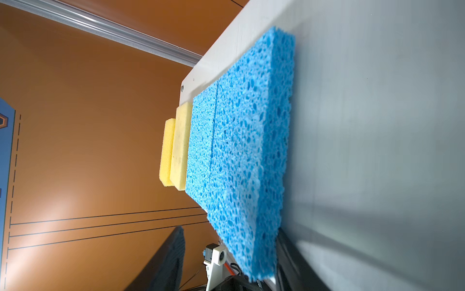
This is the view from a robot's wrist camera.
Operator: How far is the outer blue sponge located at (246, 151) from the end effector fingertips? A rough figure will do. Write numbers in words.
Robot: Five centimetres.
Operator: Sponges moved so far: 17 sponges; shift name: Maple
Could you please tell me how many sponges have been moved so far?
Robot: 17 sponges
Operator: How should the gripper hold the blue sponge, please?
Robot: Gently, without squashing it
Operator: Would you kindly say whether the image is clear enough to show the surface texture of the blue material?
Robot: Yes, the image is clear enough to show its speckled, porous texture.
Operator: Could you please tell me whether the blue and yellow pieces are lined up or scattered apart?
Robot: Lined up together
